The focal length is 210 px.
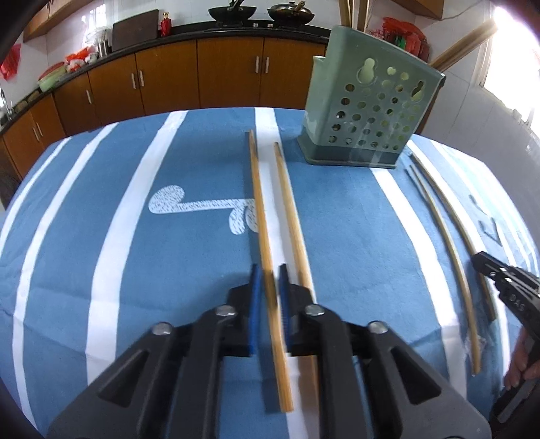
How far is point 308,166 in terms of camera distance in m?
0.208

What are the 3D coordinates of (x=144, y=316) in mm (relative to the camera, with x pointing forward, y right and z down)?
(105, -79, 61)

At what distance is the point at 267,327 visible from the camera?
11.2 centimetres

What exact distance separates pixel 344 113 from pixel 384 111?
0.046 metres

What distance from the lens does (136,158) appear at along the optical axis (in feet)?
0.646

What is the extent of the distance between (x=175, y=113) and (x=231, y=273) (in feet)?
0.884

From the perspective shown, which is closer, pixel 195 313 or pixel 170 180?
pixel 195 313

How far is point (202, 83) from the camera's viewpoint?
100.6 centimetres

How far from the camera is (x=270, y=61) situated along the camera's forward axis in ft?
3.164

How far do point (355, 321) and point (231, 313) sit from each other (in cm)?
8.6

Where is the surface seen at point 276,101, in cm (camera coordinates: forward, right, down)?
(119.9, 5.0, -77.7)

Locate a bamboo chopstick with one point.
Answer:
(261, 216)

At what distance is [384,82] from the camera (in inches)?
5.29

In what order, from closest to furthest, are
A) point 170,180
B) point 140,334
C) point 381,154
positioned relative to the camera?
point 140,334
point 170,180
point 381,154

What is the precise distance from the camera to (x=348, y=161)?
215mm

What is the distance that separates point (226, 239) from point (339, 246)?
0.275 ft

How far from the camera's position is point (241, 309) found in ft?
0.271

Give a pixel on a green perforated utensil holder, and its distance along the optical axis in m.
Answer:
(368, 114), 0.167 m

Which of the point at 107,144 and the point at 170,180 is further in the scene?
the point at 107,144
